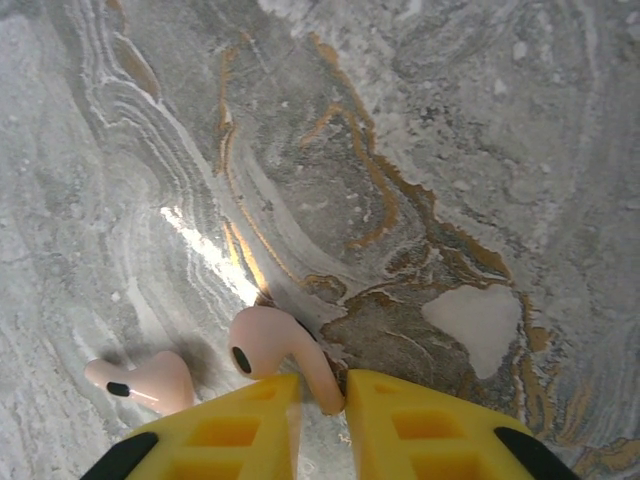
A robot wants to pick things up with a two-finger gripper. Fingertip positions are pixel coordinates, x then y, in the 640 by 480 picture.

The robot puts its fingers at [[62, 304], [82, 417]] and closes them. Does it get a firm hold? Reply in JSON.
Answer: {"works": false, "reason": "slips"}

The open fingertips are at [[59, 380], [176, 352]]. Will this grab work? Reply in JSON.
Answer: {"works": false, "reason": "slips"}

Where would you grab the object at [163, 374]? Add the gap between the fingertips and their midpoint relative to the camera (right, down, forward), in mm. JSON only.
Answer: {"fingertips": [[128, 308], [148, 426]], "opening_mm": 35, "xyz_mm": [-48, 34, 102]}

